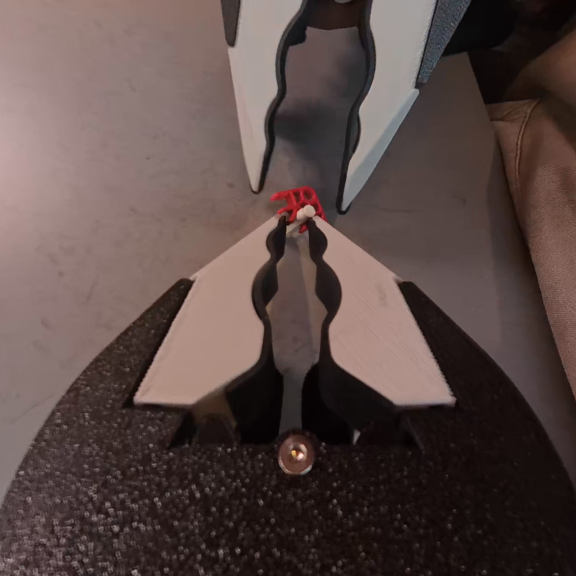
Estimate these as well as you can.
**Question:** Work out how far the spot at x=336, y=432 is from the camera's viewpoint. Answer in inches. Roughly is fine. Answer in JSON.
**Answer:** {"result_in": 6}

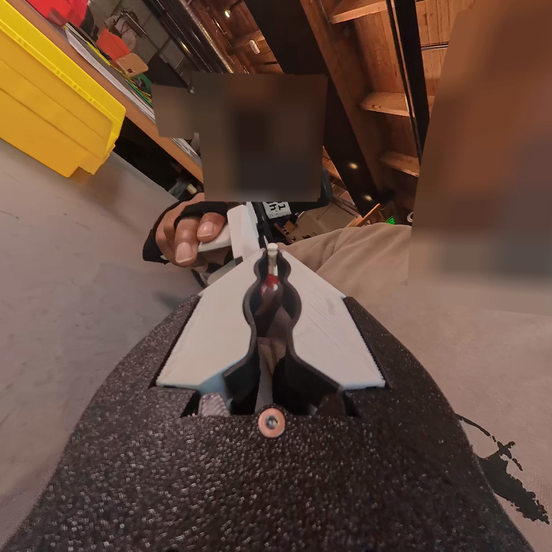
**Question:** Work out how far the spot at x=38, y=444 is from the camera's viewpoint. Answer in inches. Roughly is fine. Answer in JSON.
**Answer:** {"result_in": 5}

